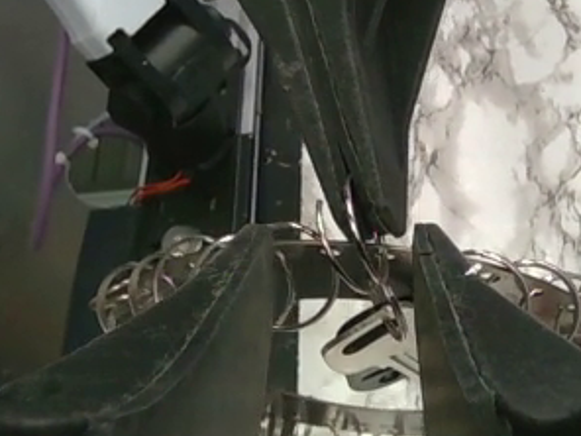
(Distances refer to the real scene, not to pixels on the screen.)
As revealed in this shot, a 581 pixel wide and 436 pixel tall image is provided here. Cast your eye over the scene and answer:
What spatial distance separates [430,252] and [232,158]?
49.4cm

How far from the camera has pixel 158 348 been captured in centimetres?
9.0

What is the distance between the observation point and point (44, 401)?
7.3 cm

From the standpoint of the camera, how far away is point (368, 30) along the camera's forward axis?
6.18 inches

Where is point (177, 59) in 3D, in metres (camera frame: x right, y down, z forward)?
(-0.072, -0.103, 0.501)

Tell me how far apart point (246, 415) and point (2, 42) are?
2.256 ft

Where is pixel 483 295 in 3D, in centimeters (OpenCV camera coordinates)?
(2.6, 1.0, 10.2)

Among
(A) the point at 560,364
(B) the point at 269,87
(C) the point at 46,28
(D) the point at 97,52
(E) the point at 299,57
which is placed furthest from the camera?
(C) the point at 46,28

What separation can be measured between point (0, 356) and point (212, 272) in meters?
0.488

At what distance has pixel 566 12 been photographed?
2.055 feet

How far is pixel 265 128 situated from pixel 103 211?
0.462 ft

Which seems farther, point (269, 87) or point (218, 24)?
point (269, 87)

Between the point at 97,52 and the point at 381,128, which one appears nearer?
the point at 381,128

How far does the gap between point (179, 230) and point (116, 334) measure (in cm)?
49.2

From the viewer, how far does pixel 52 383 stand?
0.263 feet

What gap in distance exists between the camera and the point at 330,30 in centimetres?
14.7

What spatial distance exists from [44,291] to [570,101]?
0.419 metres

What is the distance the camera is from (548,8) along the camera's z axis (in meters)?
0.632

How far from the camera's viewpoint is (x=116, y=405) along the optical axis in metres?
0.072

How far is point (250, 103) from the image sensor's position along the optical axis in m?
0.638

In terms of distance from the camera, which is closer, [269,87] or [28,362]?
[28,362]

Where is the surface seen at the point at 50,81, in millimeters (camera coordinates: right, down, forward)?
(-209, -120, 690)

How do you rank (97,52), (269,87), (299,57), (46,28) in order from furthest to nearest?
1. (46,28)
2. (269,87)
3. (97,52)
4. (299,57)
